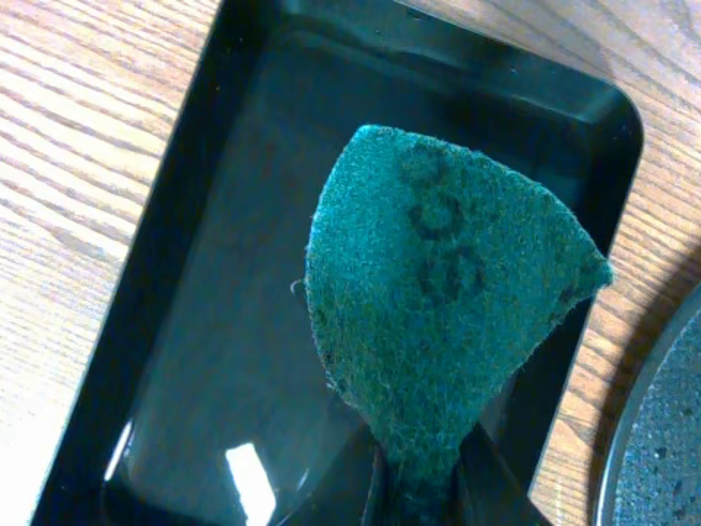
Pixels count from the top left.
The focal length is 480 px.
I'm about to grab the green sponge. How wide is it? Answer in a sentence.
A gripper closing on the green sponge needs an opening of about 0.040 metres.
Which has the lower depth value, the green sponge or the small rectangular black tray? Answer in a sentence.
Of the green sponge and the small rectangular black tray, the one in front from the camera's view is the green sponge.
